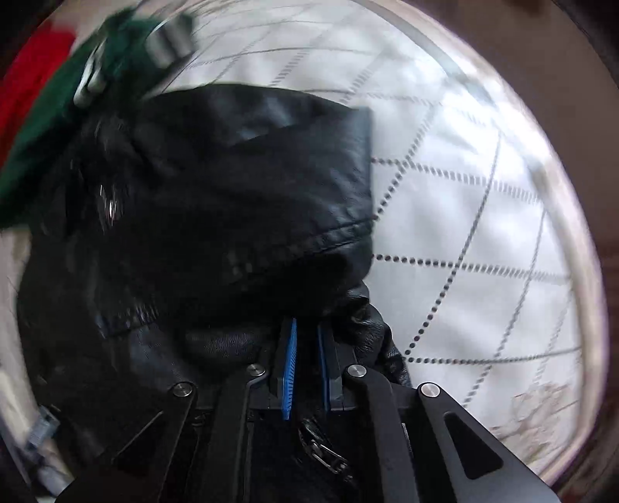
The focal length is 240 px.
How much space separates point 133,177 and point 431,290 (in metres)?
0.222

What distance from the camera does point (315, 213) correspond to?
10.1 cm

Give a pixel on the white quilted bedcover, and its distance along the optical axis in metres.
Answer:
(483,232), 0.138 metres

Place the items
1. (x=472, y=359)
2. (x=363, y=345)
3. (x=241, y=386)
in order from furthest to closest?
(x=472, y=359) > (x=363, y=345) > (x=241, y=386)

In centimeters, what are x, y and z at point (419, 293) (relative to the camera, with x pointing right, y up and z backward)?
(7.3, -1.8, -13.9)

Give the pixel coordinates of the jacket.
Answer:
(232, 201)

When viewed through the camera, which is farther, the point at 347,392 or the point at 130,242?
the point at 130,242

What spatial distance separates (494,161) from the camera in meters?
0.145

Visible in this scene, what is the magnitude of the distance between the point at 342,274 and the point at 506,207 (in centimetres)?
16.2

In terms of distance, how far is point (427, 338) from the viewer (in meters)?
0.135

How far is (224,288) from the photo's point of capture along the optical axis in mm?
103

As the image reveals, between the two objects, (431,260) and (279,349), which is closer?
(279,349)

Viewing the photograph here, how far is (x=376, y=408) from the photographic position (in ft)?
0.172

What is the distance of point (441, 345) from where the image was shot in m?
0.133

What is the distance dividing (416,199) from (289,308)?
4.49 inches

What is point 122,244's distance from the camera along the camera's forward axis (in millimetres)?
118

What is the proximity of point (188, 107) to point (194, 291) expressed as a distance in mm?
143

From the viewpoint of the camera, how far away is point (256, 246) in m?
0.102

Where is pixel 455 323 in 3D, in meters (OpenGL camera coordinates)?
(0.101, -0.039, -0.134)
